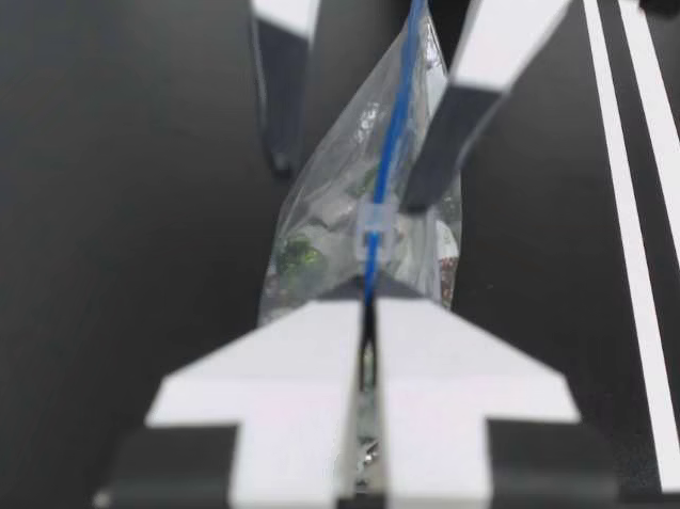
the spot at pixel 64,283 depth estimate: 11.4 inches
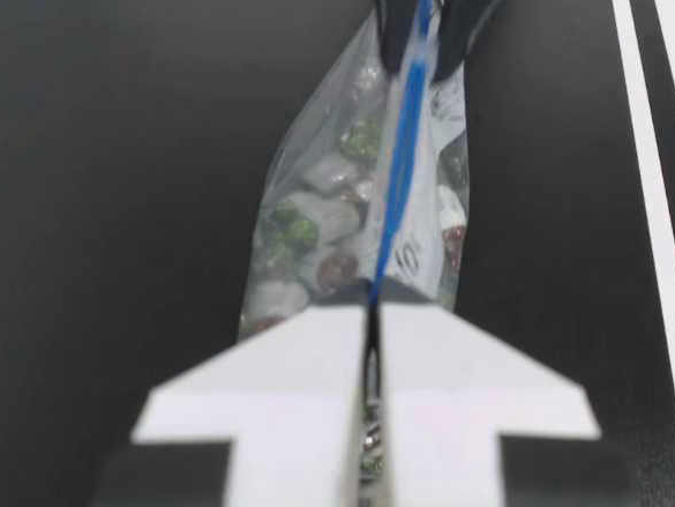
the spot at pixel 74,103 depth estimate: 13.2 inches
